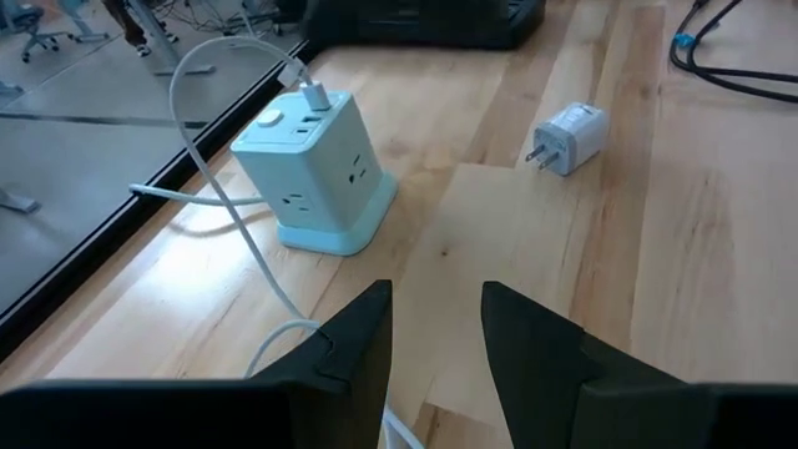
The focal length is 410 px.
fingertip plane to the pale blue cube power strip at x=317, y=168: 144 millimetres.
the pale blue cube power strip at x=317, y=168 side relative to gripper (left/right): Left.
